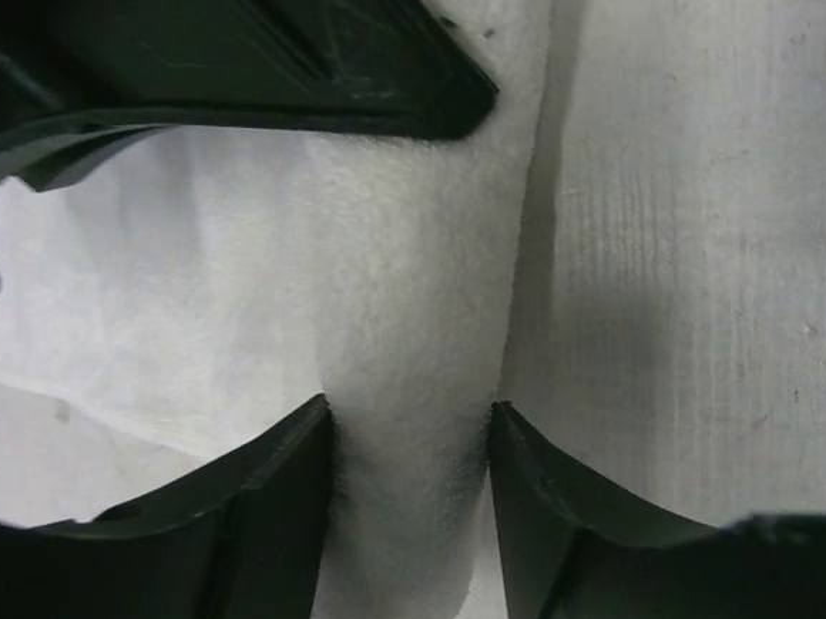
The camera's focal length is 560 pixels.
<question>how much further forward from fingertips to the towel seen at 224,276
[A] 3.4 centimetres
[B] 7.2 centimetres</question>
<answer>B</answer>
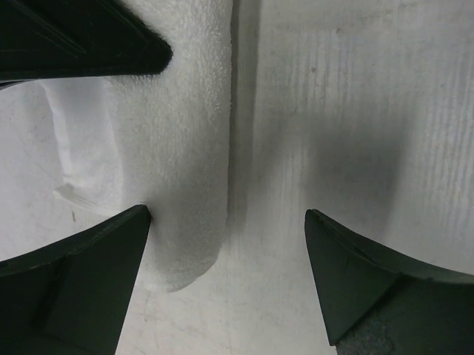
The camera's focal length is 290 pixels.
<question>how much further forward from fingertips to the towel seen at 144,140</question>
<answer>2.4 centimetres</answer>
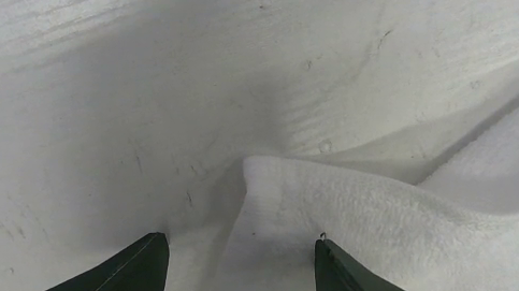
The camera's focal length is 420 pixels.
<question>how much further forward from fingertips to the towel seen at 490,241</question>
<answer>1.7 centimetres</answer>
